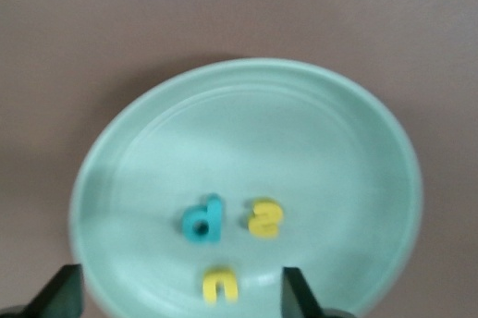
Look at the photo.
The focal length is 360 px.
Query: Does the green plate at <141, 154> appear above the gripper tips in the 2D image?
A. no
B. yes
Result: B.
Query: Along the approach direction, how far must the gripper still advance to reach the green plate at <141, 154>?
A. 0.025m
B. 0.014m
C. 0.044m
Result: C.
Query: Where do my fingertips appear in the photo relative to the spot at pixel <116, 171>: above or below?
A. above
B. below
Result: B.
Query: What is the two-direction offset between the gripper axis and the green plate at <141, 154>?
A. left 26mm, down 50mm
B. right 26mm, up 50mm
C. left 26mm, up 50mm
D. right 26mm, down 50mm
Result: C.
